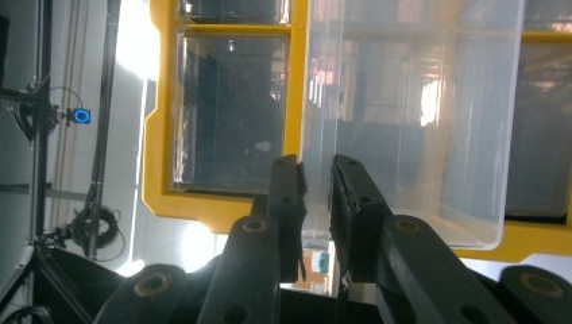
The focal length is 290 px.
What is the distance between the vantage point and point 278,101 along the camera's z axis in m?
0.203

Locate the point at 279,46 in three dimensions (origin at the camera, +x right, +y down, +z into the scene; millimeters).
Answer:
(-4, -80, 201)

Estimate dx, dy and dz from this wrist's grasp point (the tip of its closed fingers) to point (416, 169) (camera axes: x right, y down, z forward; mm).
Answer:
(64, -3, 52)

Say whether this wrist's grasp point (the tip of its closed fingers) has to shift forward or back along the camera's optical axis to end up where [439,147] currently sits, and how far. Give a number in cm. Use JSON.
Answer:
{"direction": "forward", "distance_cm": 5.0}

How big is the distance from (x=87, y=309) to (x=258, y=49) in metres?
1.594

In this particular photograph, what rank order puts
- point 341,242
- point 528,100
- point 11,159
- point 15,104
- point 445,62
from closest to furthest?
point 341,242 < point 445,62 < point 528,100 < point 15,104 < point 11,159

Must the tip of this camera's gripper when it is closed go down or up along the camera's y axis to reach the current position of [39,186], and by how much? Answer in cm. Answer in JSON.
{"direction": "down", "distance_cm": 10.7}

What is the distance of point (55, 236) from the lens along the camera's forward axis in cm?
156.5

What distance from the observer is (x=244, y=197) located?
207mm

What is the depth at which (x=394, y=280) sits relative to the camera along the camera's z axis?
66 millimetres

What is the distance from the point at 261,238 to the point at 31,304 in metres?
1.855

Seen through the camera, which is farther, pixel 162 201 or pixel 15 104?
pixel 15 104

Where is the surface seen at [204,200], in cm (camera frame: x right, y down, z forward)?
(-5.6, 2.6, 20.1)

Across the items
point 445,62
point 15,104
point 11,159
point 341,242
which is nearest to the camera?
point 341,242

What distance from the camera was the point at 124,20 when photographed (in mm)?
1876

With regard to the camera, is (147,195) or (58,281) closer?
(147,195)

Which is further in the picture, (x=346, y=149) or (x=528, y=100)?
(x=528, y=100)

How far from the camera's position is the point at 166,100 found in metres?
0.200

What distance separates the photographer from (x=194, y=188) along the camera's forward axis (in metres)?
0.211

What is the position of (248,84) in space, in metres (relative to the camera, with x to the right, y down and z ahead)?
(-0.026, -0.055, 0.206)

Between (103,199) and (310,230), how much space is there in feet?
7.298

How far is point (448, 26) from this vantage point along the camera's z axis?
152mm

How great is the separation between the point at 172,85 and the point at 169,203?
8.1 cm

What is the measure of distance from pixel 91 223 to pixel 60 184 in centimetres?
40.7

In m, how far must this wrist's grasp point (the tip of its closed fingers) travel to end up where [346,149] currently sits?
0.062

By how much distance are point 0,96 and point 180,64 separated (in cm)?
158.6

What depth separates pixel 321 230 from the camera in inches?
3.77
